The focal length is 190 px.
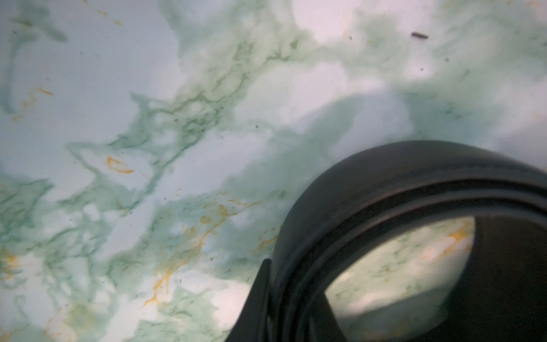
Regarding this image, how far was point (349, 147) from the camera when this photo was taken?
8.4 cm

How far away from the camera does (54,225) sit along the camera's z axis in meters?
0.095

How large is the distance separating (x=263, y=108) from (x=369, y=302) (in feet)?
0.366

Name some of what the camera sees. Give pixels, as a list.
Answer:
- strap layers [385, 189]

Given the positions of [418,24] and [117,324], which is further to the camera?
[117,324]

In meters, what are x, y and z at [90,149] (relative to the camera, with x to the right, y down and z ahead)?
(-0.085, -0.005, 0.085)

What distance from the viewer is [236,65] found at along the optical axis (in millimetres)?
76

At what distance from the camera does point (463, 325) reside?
10.4 cm

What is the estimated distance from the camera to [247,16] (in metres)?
0.071

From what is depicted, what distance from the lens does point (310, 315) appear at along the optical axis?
62 millimetres

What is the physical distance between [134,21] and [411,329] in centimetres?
19.5

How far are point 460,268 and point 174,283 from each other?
0.151m

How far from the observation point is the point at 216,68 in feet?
0.249

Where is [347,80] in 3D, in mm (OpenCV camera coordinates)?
(26, -30, 77)

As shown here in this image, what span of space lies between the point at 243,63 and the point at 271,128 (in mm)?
26

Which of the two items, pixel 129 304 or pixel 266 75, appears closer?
pixel 266 75

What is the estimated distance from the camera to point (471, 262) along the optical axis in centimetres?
9.8
